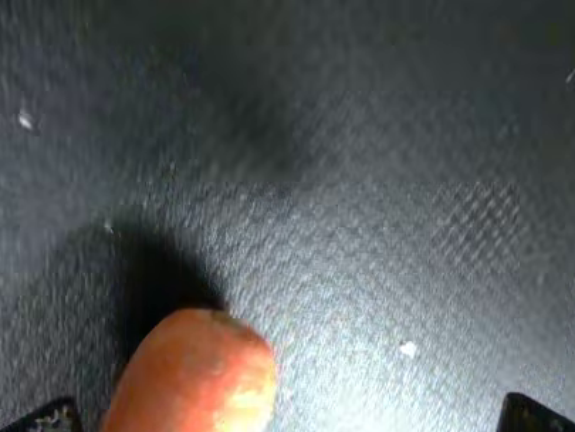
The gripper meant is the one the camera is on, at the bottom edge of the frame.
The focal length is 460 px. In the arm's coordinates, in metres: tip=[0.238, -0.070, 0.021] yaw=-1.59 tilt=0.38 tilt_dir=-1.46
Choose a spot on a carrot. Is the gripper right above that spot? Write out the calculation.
Carrot: pixel (179, 418)
Spot straight below the gripper: (278, 400)
Error right in the picture ≈ -0.021 m
Error up in the picture ≈ 0.004 m
Picture right, in the arm's axes = (cos(yaw), sin(yaw)) = (cos(-1.59), sin(-1.59)) = (-0.019, -1.000)
Picture up, in the arm's axes = (-sin(yaw), cos(yaw)) = (1.000, -0.019)
Move = error right · picture right + error up · picture up = -0.021 · (-0.019, -1.000) + 0.004 · (1.000, -0.019) = (0.004, 0.021) m
Goal = tip + move = (0.238, -0.070) + (0.004, 0.021) = (0.242, -0.049) m
Distance to move = √(0.004² + 0.021²) = 0.021 m
Lined up (within 0.02 m)? 0.021 ≥ 0.02, so no
